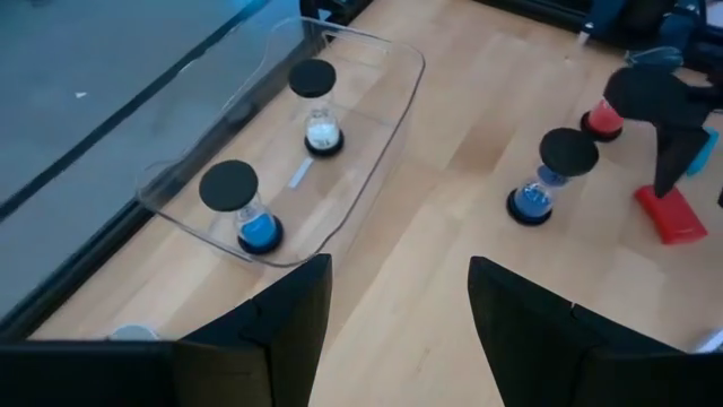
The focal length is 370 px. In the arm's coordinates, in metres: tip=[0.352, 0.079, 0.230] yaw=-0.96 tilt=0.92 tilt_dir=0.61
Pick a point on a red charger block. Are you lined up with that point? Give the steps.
Red charger block: at (681, 230)
Going straight down, the gripper lands at: (378, 379)
Offset right in the picture: about 0.296 m
Offset up in the picture: about 0.126 m
Picture right, in the arm's axes = (cos(yaw), sin(yaw)) = (cos(-0.96), sin(-0.96)) = (0.574, -0.819)
Picture up, in the arm's axes = (-sin(yaw), cos(yaw)) = (0.819, 0.574)
Move = offset right * picture right + offset up * picture up = 0.296 * (0.574, -0.819) + 0.126 * (0.819, 0.574) = (0.273, -0.170) m
Target = tip + move = (0.352, 0.079) + (0.273, -0.170) = (0.625, -0.091) m
Distance to move = sqrt(0.273^2 + (-0.170)^2) = 0.322 m
Lined up (within 0.02 m)? 0.322 >= 0.02, so no
